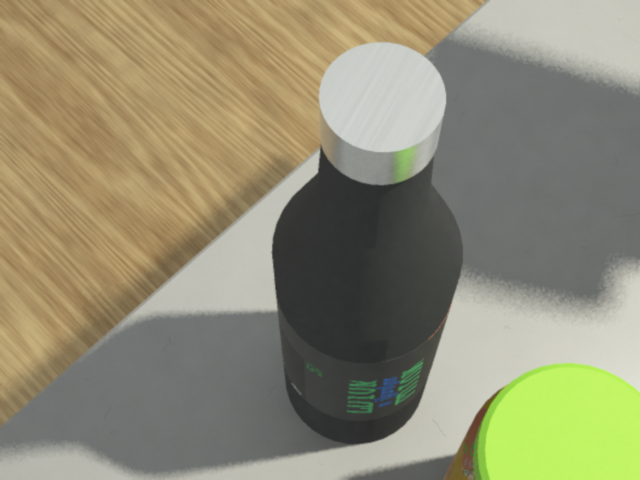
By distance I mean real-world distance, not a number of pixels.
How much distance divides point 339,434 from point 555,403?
131 millimetres

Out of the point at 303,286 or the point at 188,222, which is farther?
the point at 188,222

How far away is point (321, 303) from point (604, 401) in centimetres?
9.2

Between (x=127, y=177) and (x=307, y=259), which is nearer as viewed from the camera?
(x=307, y=259)

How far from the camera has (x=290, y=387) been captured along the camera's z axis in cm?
44.2

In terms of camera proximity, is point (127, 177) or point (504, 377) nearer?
point (504, 377)

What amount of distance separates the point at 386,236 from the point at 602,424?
3.77 inches

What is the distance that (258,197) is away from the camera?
3.883 ft

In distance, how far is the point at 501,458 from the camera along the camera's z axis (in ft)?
1.087

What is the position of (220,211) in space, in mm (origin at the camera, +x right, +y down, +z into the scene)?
(-106, -30, 1177)

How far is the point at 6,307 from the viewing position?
113.4cm

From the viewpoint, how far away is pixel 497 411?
0.337 m

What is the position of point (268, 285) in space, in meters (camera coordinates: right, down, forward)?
(-0.023, 0.020, 0.489)

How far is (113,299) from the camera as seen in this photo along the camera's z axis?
3.732ft

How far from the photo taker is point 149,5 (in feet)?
4.205

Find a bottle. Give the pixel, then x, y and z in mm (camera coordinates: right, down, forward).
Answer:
[367, 250], at (13, 3, 305)

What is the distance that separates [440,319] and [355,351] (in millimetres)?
29

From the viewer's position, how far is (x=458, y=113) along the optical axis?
0.524 metres
